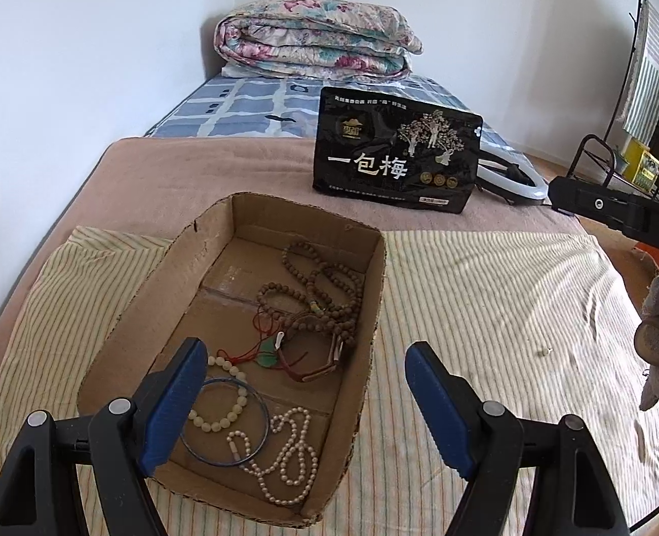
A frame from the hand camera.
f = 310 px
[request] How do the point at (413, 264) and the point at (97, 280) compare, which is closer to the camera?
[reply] point at (97, 280)
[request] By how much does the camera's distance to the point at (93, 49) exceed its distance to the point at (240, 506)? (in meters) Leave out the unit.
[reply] 0.181
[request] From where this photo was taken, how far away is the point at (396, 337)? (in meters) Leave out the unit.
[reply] 0.285
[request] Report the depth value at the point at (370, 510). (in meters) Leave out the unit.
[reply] 0.179
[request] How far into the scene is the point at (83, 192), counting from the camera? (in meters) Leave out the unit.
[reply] 0.375
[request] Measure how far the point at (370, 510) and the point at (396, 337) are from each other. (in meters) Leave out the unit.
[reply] 0.158
